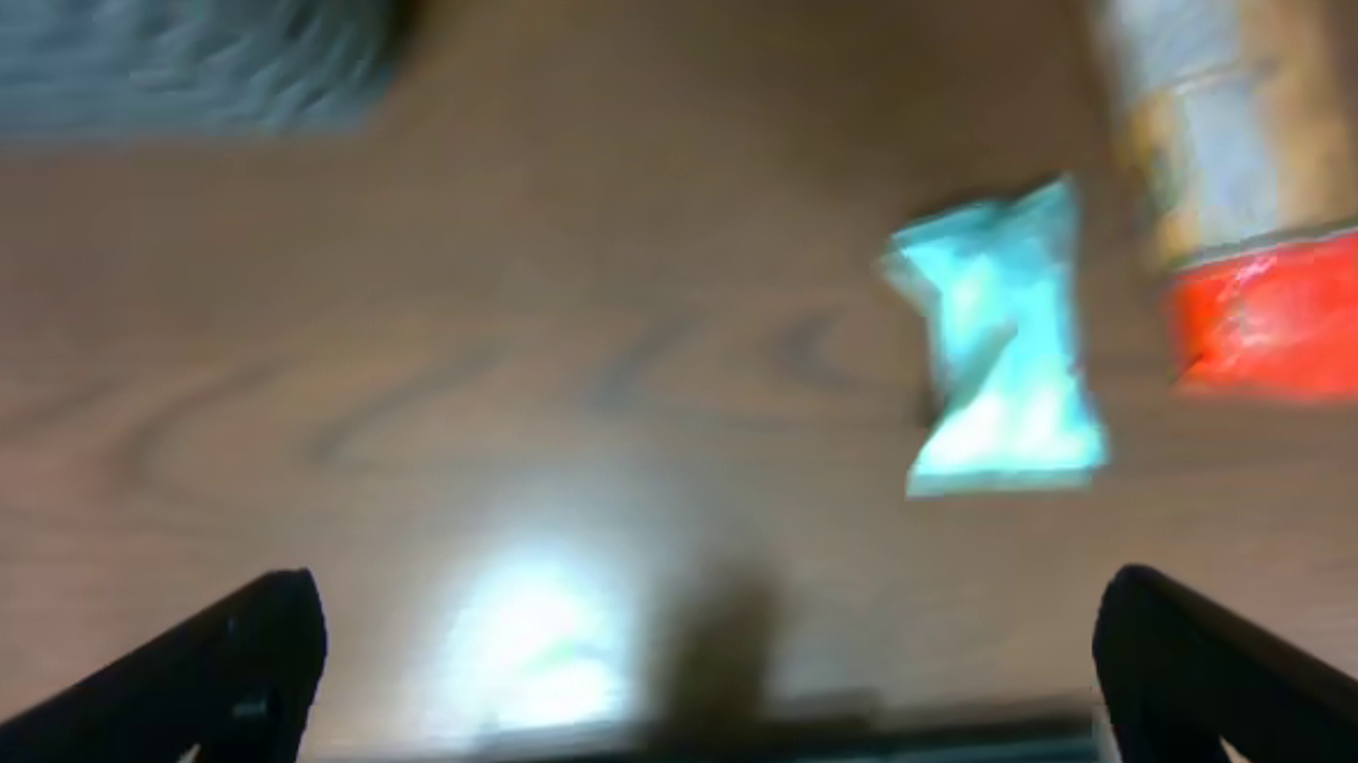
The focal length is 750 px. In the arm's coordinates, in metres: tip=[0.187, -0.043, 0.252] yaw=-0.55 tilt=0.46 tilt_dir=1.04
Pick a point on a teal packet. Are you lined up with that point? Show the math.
Teal packet: pixel (998, 343)
Where the gripper would land: (723, 451)
Gap right in the image ≈ 0.117 m
Gap up in the image ≈ 0.050 m
Image right, in the arm's axes = (cos(yaw), sin(yaw)) = (cos(-0.55), sin(-0.55)) = (0.853, -0.523)
Image up, in the arm's axes = (-sin(yaw), cos(yaw)) = (0.523, 0.853)
Move = gap right × image right + gap up × image up = 0.117 × (0.853, -0.523) + 0.050 × (0.523, 0.853) = (0.126, -0.019) m
New position = tip + move = (0.187, -0.043) + (0.126, -0.019) = (0.313, -0.062) m
Length of the move = √(0.126² + (-0.019)²) = 0.127 m
Lined up (within 0.02 m)? 0.127 ≥ 0.02, so no
